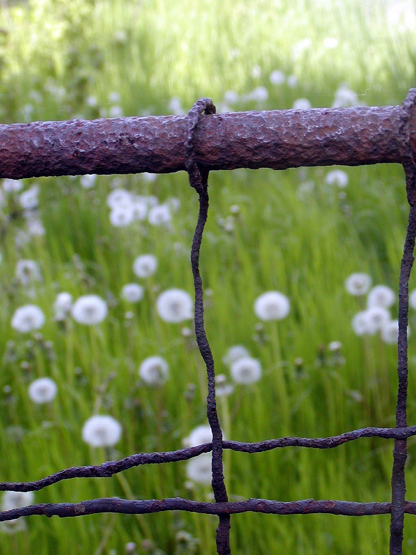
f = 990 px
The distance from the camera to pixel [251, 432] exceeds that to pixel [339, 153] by 45.3cm.
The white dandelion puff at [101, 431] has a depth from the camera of 115.5cm.
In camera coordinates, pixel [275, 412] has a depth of 126.5cm.
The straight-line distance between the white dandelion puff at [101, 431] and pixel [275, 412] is 23.7cm.
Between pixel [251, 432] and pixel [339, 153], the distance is 53.4cm.
